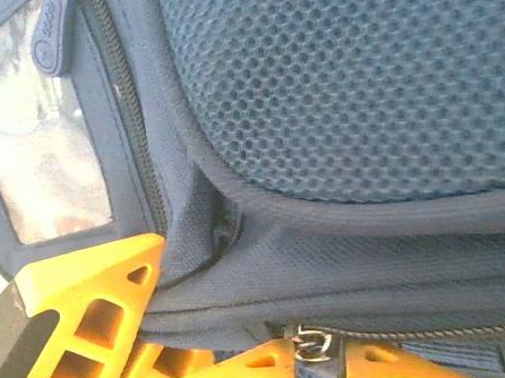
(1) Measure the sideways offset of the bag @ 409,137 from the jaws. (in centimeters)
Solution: Right by 1.3 cm
